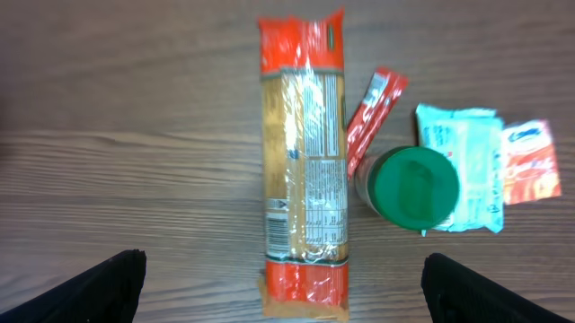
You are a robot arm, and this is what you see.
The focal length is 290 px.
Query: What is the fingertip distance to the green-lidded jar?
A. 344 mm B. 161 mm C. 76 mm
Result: B
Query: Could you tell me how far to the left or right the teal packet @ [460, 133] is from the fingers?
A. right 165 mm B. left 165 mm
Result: A
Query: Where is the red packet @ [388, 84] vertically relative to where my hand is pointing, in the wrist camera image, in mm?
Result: up 19 mm
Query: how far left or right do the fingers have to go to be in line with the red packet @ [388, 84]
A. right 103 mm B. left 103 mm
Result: A
